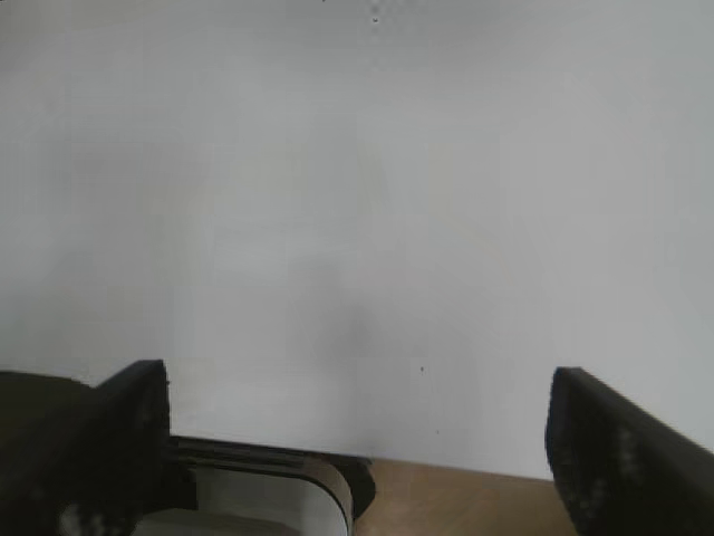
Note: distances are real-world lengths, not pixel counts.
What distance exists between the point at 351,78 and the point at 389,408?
0.214 m

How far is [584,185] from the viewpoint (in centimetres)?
34.7

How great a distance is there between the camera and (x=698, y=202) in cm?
34.1

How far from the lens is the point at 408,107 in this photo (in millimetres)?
372

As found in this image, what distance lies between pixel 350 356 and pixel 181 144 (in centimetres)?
17.5

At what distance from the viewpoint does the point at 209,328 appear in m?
0.322

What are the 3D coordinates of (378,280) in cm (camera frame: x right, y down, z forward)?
(1.0, 1.5, 33.0)

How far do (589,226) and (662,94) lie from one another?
10.8 cm

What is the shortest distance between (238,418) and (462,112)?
0.755 ft

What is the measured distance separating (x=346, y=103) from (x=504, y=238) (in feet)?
0.444

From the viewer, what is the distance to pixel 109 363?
1.036 ft

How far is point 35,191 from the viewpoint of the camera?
1.173 ft

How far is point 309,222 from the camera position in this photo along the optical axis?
1.130ft

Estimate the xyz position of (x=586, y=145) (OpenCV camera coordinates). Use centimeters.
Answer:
(14.0, -6.8, 35.7)

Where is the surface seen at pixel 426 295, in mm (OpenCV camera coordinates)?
(38, 23, 325)

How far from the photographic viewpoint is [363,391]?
0.306 meters

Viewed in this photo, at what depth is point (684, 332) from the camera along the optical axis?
312mm

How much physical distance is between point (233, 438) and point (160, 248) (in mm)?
120
